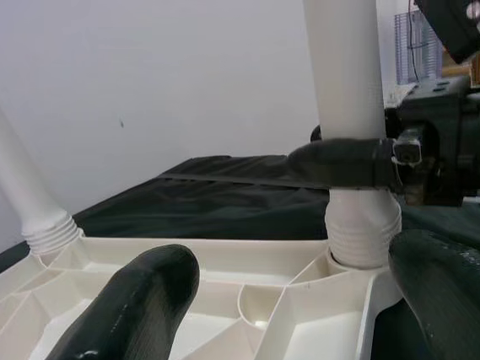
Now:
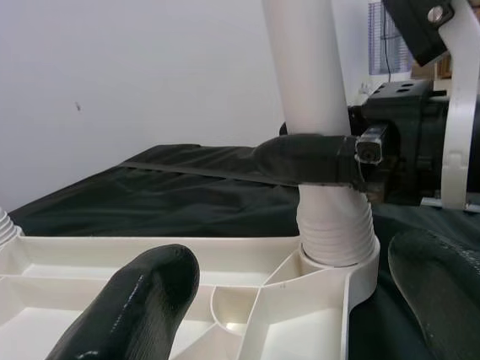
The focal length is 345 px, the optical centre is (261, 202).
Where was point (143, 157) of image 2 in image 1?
[179, 169]
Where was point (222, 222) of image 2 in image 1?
[251, 224]
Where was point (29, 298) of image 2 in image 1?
[84, 290]
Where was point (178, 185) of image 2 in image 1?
[211, 192]
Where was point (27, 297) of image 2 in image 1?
[82, 288]
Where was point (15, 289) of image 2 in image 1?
[73, 282]
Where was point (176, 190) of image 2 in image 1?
[209, 197]
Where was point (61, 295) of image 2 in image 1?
hidden
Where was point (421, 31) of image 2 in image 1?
moved
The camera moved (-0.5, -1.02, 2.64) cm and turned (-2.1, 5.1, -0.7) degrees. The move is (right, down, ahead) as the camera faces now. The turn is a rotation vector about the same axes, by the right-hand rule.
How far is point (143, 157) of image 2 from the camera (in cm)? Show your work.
Same point in image 1: (179, 169)
Lens distortion: small
Corrected for the turn = (179, 169) rotated by (2.1, -5.1, 0.7) degrees = (146, 154)
Shift in x = 146 - 143 = 3 px, too small to triangulate
Depth ≈ 59.4 cm
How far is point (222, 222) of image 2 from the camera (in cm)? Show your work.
Same point in image 1: (251, 224)
Lens distortion: small
Corrected for the turn = (251, 224) rotated by (2.1, -5.1, 0.7) degrees = (220, 211)
Shift in y = 211 - 222 = -11 px
Pixels from centre = 211 - 202 = 9 px
Depth = (focal length · move down - pixels from centre · move ahead) / shift = (345 · (-1.02) - 9 · 2.64) / (-11) = (-351.9 - 23.76) / (-11) = -375.66 / (-11) = 34.2 cm
